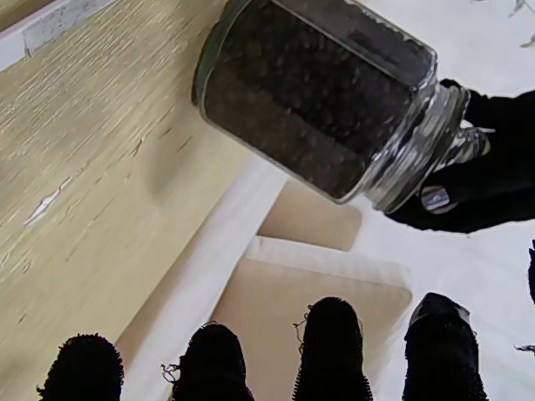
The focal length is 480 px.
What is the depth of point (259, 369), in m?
0.543
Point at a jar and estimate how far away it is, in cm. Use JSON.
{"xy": [318, 88], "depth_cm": 26.1}
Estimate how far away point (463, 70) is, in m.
0.819
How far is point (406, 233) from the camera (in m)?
0.641
